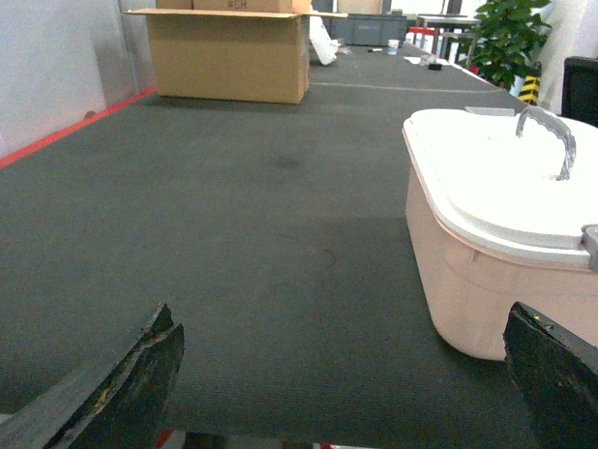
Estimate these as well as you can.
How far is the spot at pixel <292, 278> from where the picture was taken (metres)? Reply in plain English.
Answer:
The depth is 0.465 meters.
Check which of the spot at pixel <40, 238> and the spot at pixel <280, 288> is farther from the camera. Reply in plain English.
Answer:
The spot at pixel <40, 238> lies farther out.
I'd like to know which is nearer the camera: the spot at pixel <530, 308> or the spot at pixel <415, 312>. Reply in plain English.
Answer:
The spot at pixel <530, 308>, it seems.
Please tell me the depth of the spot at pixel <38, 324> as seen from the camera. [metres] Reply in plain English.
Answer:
It's about 0.399 meters away.
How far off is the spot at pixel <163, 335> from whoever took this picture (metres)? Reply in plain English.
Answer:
Maybe 0.090 meters.
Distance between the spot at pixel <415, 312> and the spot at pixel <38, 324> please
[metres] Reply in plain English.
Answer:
The distance is about 0.391 meters.
